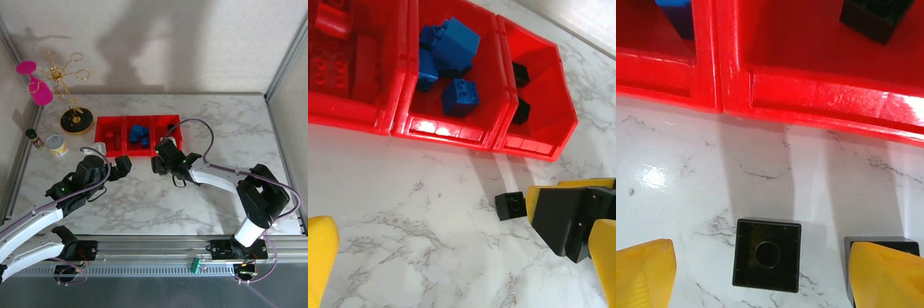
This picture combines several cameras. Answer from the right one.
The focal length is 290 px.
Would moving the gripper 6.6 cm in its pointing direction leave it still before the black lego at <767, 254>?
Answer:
No
